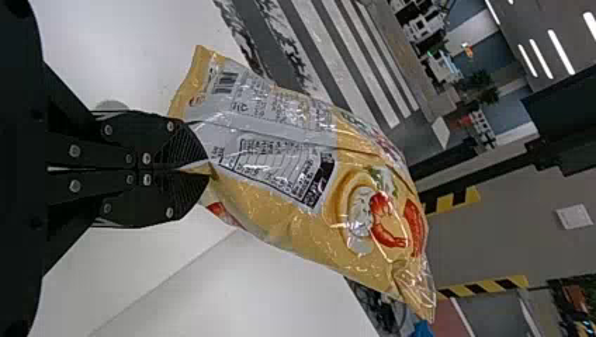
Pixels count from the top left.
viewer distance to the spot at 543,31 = 6.85 m
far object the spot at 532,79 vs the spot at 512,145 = The spot at 532,79
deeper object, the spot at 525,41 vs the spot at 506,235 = The spot at 525,41
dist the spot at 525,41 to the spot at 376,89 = 7.94 m
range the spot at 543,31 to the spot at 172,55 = 9.01 m
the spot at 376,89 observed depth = 4.09 m
